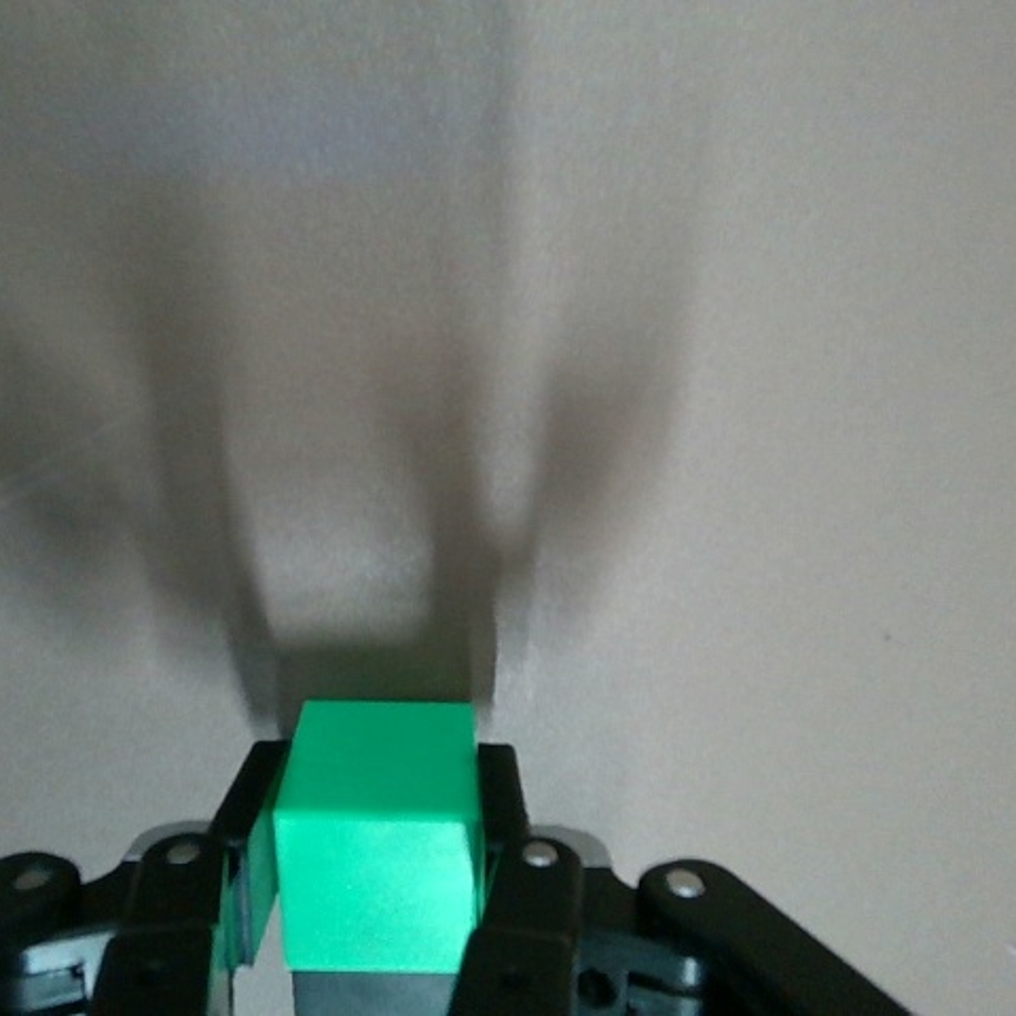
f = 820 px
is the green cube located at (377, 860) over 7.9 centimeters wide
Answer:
Nope
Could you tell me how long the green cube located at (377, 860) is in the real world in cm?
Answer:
Roughly 4.7 centimeters at its longest.
